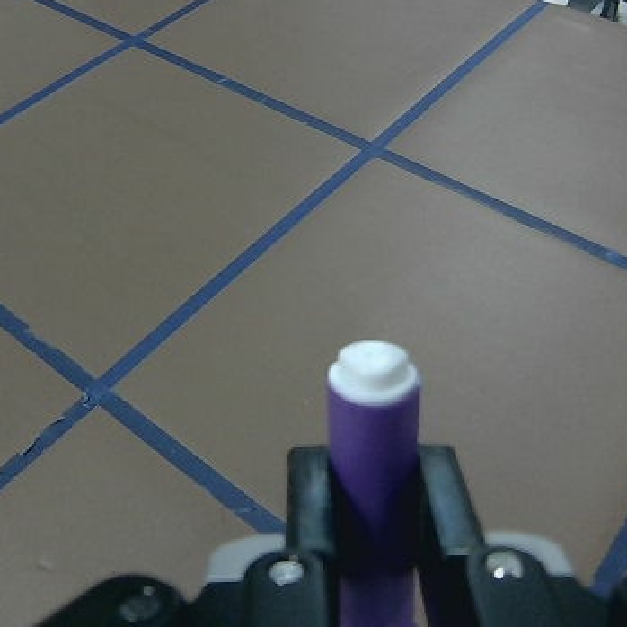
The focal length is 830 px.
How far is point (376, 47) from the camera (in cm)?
65.6
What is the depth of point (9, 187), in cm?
55.4
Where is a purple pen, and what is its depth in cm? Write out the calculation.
Pixel: (376, 385)
Opposite edges: (340, 483), (415, 483)
Size in pixels = 415 - 340 = 75 px
True size ≈ 1.3 cm
Depth = focal length × true size / size in pixels = 830 × 1.3 / 75 = 14.4 cm
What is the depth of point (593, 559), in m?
0.352
